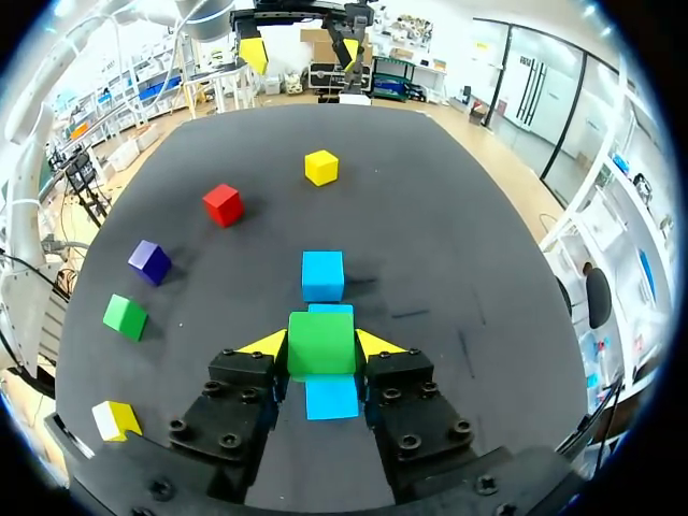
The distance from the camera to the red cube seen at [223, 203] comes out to 207 mm.
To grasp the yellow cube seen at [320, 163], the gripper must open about 39 mm.
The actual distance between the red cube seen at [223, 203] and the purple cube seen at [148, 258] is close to 93 mm.
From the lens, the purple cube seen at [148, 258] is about 161 mm away.
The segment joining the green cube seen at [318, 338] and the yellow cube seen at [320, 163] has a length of 212 mm.
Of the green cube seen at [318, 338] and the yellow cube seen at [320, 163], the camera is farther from the yellow cube.
